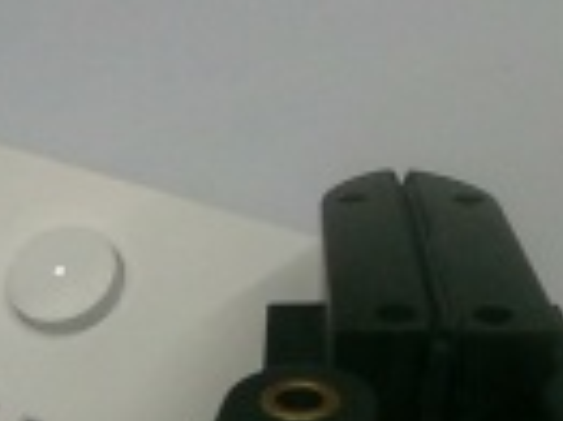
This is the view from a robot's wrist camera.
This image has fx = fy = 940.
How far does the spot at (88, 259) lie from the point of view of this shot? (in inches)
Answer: 4.6
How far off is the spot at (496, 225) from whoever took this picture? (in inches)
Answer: 4.1
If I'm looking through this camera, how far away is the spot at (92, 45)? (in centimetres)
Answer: 19.3
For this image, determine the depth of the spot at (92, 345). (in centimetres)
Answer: 11.3
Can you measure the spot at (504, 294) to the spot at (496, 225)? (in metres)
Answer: 0.017
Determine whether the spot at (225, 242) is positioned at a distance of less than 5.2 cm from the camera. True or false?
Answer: false
